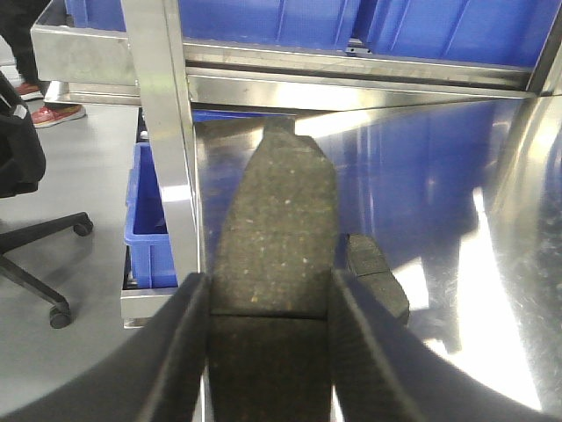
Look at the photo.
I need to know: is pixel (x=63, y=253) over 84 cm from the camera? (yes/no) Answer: Yes
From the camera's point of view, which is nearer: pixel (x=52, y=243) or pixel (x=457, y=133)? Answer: Pixel (x=457, y=133)
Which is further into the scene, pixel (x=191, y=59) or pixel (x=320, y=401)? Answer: Pixel (x=191, y=59)
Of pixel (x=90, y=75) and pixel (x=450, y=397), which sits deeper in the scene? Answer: Pixel (x=90, y=75)
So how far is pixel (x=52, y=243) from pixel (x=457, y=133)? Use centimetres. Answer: Roughly 136 cm
